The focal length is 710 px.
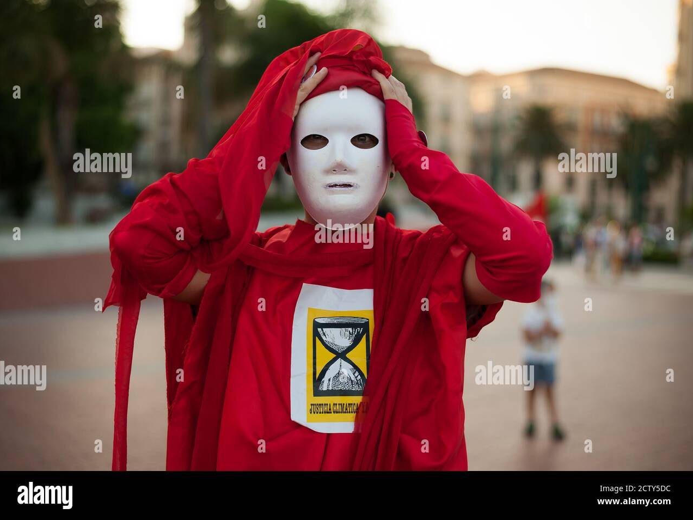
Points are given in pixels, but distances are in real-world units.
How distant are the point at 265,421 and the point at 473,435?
168 inches

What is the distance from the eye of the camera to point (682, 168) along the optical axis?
50.1 m

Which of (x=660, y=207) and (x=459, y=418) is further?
(x=660, y=207)

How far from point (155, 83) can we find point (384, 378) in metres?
68.9

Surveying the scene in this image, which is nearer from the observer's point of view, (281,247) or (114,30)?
(281,247)

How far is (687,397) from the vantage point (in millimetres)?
7665

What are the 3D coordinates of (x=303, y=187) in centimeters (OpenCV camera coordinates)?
(-14, -24, 234)

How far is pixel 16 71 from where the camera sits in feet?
68.4

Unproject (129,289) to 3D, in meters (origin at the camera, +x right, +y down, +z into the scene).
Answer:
(-0.71, 0.10, 2.31)

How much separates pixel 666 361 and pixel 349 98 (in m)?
8.68

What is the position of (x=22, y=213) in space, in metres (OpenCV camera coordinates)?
(-14.86, -2.12, 32.26)

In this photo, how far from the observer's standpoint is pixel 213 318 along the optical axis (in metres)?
2.36

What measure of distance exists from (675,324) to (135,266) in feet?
41.3

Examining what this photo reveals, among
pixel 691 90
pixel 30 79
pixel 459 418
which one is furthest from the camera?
pixel 691 90

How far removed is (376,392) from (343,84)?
989 millimetres

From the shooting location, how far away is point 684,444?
6.01 metres

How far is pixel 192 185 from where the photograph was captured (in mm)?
2133

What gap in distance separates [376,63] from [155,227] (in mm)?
900

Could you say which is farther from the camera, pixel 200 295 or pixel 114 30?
pixel 114 30

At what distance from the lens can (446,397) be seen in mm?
2169

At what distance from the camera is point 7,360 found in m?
8.43

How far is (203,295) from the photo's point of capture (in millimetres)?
2346

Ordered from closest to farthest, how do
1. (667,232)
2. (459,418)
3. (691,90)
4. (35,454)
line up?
(459,418), (35,454), (667,232), (691,90)
